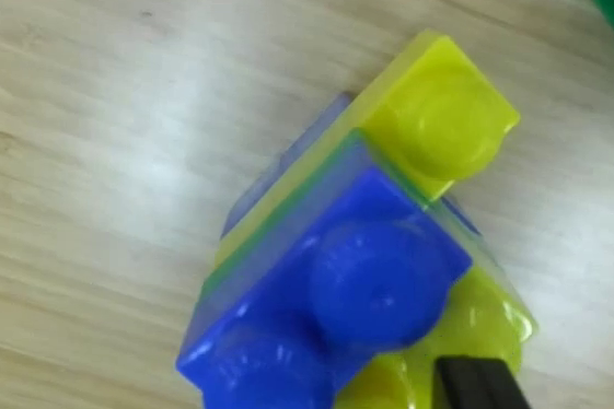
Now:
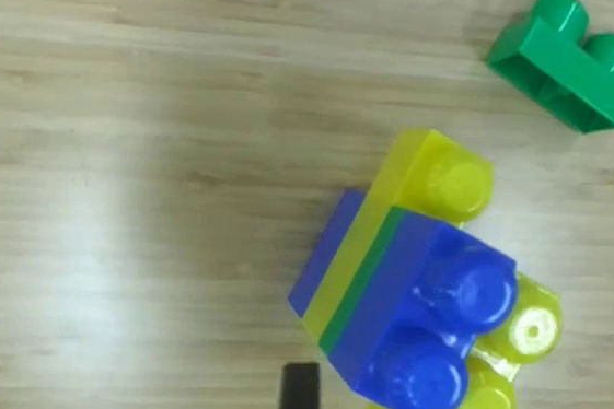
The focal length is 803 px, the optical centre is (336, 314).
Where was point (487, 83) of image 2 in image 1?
[574, 8]
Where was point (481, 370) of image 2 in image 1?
[380, 395]
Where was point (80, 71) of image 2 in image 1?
out of view
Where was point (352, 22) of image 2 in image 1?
out of view
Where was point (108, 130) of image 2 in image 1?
out of view
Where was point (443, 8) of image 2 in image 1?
out of view
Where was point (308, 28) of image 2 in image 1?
out of view
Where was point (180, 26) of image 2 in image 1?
out of view
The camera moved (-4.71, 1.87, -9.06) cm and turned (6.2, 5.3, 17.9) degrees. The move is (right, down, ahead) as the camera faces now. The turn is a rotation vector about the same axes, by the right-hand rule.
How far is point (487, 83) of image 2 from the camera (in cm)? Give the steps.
Match in image 1: (574, 8)
Lens distortion: small
Without the rotation = (574, 8) rotated by (-6.2, -5.3, -17.9) degrees = (403, 64)
Shift in x = 403 − 487 = -84 px
Pixels from centre = 403 − 336 = 67 px
Depth = (focal length × move right − pixels from centre × move ahead) / shift = (803 × (-4.71) − 67 × (-9.06)) / (-84) = (-3782.13 − (-607.02)) / (-84) = -3175.11 / (-84) = 37.8 cm
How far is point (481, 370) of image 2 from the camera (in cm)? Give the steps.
Match in image 1: (380, 395)
Lens distortion: small
Without the rotation = (380, 395) rotated by (-6.2, -5.3, -17.9) degrees = (344, 476)
Shift in x = 344 − 481 = -137 px
Pixels from centre = 344 − 336 = 8 px
Depth = (focal length × move right − pixels from centre × move ahead) / shift = (803 × (-4.71) − 8 × (-9.06)) / (-137) = (-3782.13 − (-72.48)) / (-137) = -3709.65 / (-137) = 27.1 cm
